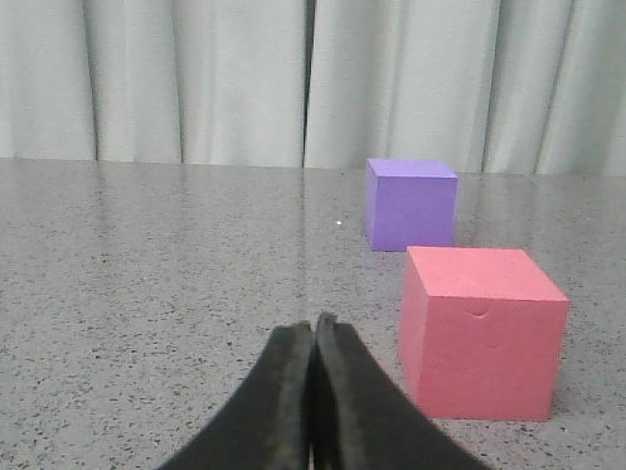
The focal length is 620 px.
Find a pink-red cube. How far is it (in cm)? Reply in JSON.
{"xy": [483, 313], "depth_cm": 26.1}
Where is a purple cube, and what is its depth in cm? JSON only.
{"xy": [409, 206], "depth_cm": 46.2}
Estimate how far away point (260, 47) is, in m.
0.69
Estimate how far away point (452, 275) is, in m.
0.28
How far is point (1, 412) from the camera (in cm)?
27.1
